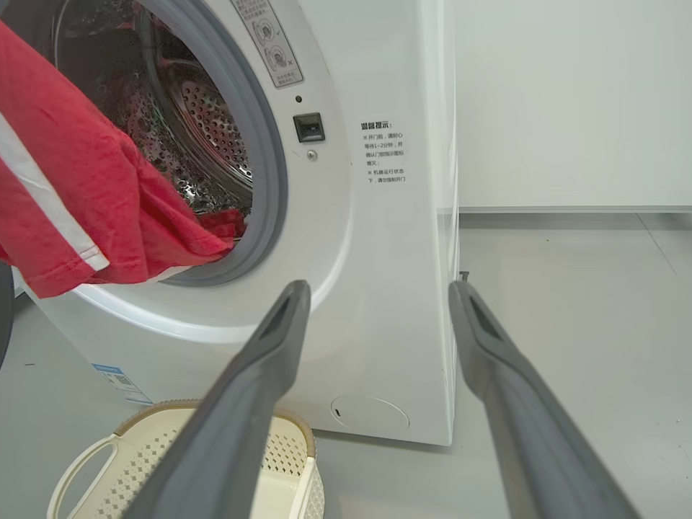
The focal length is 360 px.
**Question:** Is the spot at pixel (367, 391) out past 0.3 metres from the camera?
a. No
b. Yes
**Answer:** b

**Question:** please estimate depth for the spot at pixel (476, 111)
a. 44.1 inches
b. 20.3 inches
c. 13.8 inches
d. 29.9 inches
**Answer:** d

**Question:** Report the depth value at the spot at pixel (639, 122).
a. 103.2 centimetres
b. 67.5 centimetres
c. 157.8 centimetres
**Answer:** b

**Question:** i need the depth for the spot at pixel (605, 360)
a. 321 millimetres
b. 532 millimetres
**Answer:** b

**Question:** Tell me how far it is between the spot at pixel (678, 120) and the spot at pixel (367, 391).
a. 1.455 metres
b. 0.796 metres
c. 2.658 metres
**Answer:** b

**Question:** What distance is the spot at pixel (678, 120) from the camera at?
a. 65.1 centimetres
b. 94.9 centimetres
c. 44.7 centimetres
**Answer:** a

